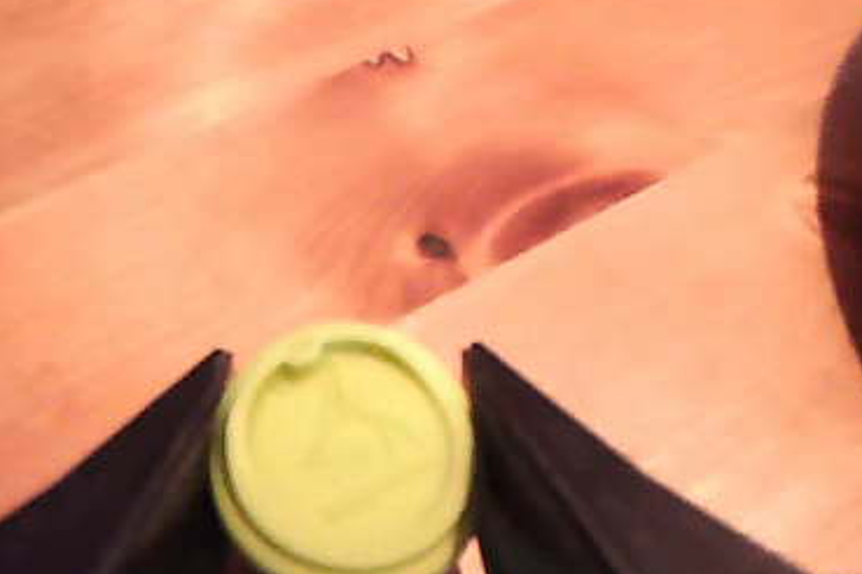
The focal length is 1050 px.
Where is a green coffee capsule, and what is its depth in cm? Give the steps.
Position in the image: (342, 470)
Edge pixels: (238, 547), (463, 387)
Apparent size = √((463 − 238)² + (547 − 387)²) = 276 px
Physical size ≈ 2.9 cm
Depth = focal length × physical size / apparent size = 1050 × 2.9 / 276 = 11.0 cm
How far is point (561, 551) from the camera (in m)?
0.091
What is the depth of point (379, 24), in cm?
19.5
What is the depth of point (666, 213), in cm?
17.1
